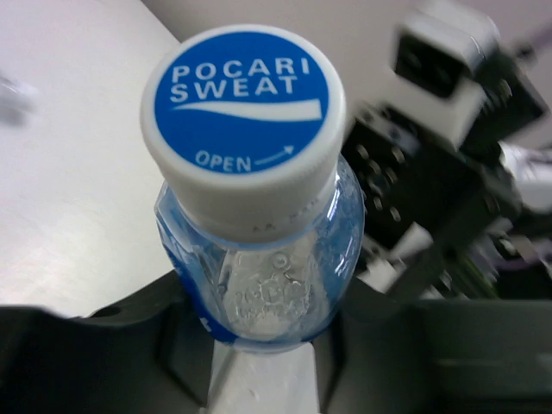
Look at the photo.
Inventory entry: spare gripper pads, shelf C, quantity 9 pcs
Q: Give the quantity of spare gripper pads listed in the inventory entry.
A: The entry lists 9 pcs of spare gripper pads.
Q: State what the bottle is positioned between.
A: The bottle is between the two dark gripper fingers.
Q: Looking at this photo, what's the depth of the held bottle seen at (260, 268), in metres? Just the number.
A: 0.081
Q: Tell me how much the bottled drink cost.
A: I can't tell what it cost from the photo.
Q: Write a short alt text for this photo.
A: Capped drink bottle between dark gripper fingers
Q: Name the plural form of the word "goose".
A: Geese
Q: Could you check if the spot at (193, 129) is closer to the camera than 0.1 m? True or false?
A: true
